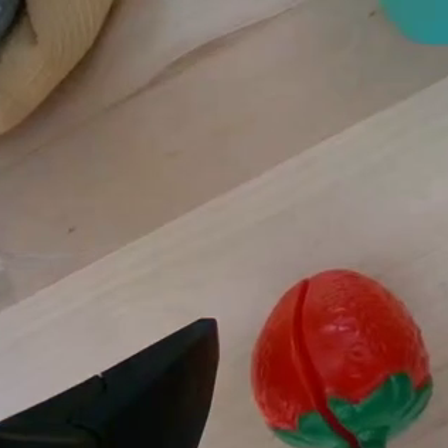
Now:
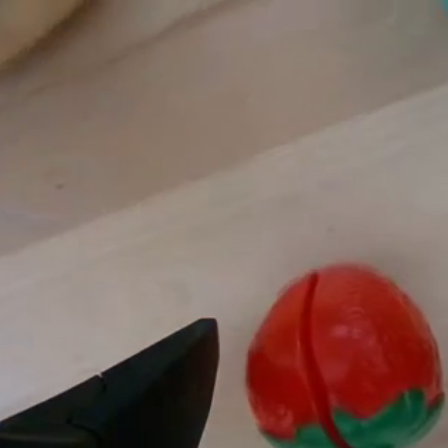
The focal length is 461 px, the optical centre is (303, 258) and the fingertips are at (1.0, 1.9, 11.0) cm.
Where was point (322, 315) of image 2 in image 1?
[313, 315]
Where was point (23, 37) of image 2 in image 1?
[28, 102]
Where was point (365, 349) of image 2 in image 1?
[352, 341]
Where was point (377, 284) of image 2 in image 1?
[361, 284]
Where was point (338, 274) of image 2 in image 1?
[325, 279]
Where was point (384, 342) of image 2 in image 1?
[369, 333]
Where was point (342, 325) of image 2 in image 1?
[331, 322]
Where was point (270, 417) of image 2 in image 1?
[275, 413]
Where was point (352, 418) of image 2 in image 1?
[346, 404]
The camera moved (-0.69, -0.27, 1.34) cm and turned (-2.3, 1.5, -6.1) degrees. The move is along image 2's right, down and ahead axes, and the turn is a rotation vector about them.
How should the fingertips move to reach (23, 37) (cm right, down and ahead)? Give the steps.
In image 1: (28, 102)
Lens distortion: small, but the point shifts too little to triangulate reliably
Depth ≈ 13.2 cm
Right of the camera = (x - centre x) * depth / focal length = (23 - 303) * 13.2 / 461 = -8.0 cm
Down from the camera = (y - centre y) * depth / focal length = (37 - 258) * 13.2 / 461 = -6.3 cm
From the fingertips = (right, down, depth) - fingertips = (-8.0, -6.3, 13.2) - (1.0, 1.9, 11.0) = (-9.0, -8.2, 2.2) cm
Is that point where the fingertips would close? no
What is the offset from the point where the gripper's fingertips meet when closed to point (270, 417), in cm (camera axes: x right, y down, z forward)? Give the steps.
In image 1: (275, 413)
Lens distortion: small
Corrected for the turn = (275, 413) rotated by (2.3, -1.5, 6.1) degrees = (248, 389)
Parallax in y = 389 - 417 = -28 px
Pixels from centre = 389 - 258 = 131 px
Depth = (focal length * move down - pixels from centre * move ahead) / parallax = (461 * (-0.27) - 131 * 1.34) / (-28) = (-124.47 - 175.54) / (-28) = -300.01 / (-28) = 10.7 cm
Right of the camera = (x - centre x) * depth / focal length = (270 - 303) * 10.7 / 461 = -0.8 cm
Down from the camera = (y - centre y) * depth / focal length = (417 - 258) * 10.7 / 461 = 3.7 cm
From the fingertips = (right, down, depth) - fingertips = (-0.8, 3.7, 10.7) - (1.0, 1.9, 11.0) = (-1.8, 1.8, -0.3) cm
Is that point where the fingertips would close? maybe
